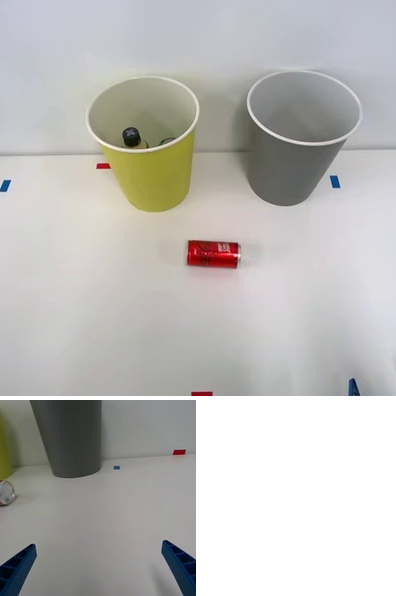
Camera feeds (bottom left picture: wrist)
Looking through the camera, the can at pixel (4, 492) is about 35.7 centimetres away.
Comparing how far the spot at pixel (7, 548) and the gray bin at pixel (69, 430) are from the camera, the farther is the gray bin at pixel (69, 430).
Measured from the camera, the spot at pixel (92, 502) is 34.8 centimetres away.
The spot at pixel (111, 587) is at a depth of 17.9 centimetres.
The spot at pixel (120, 403) lies at roughly 55.1 centimetres from the camera.
